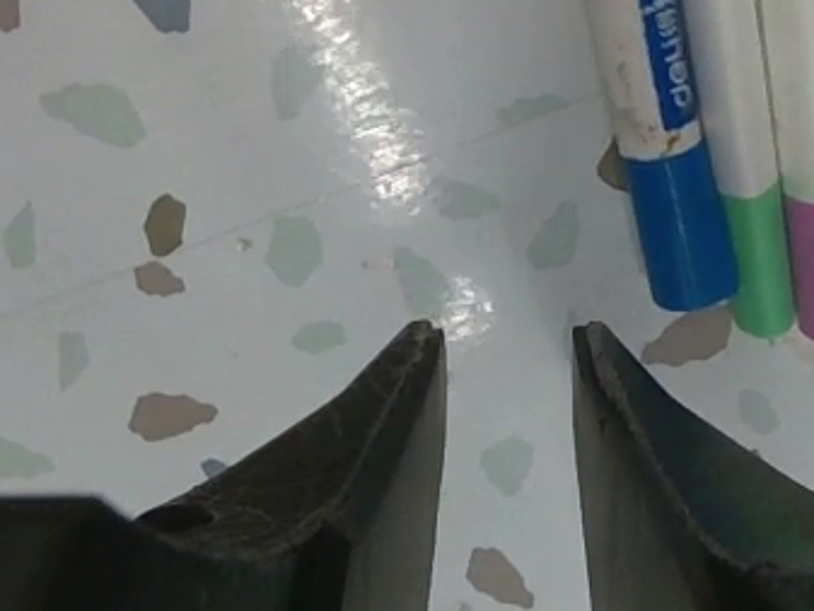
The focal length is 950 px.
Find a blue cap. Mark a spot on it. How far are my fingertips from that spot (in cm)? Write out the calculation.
Where the fingertips would meet: pixel (505, 344), depth ≈ 14.9 cm
Blue cap: pixel (679, 216), depth ≈ 17.2 cm
Ahead = object depth − fingertip depth = 17.2 − 14.9 = 2.3 cm
Right of the fingertips ≈ 3.1 cm
Down from the fingertips ≈ -2.0 cm
Distance = √(ahead² + right² + down²) = √(2.3² + 3.1² + (-2.0)²) = 4.3 cm
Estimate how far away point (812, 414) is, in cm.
20.1
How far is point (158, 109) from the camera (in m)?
0.183
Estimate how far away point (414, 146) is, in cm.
18.3
